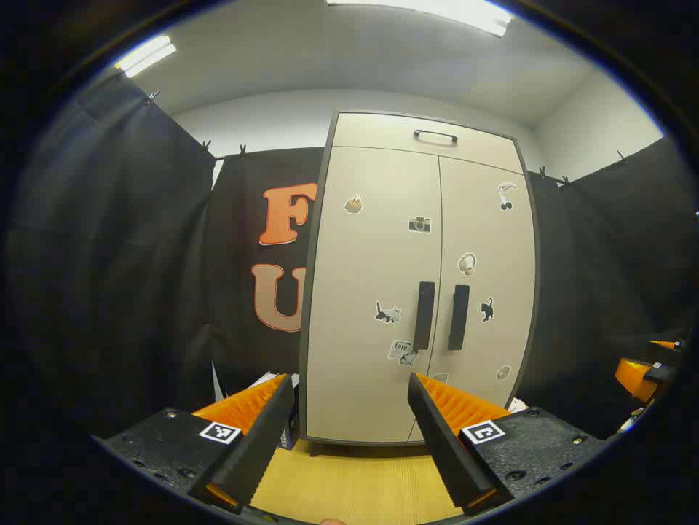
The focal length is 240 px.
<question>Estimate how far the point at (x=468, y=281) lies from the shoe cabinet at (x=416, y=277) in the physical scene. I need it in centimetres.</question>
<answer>10.9 cm</answer>
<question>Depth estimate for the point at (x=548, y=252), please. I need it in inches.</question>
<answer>30.5 in</answer>
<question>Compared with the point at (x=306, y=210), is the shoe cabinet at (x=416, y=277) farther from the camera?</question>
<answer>nope</answer>
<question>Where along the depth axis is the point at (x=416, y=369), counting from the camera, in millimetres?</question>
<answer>419 mm</answer>
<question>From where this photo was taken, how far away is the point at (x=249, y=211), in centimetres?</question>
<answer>100.7 cm</answer>
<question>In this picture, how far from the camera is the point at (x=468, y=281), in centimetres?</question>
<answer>42.2 cm</answer>
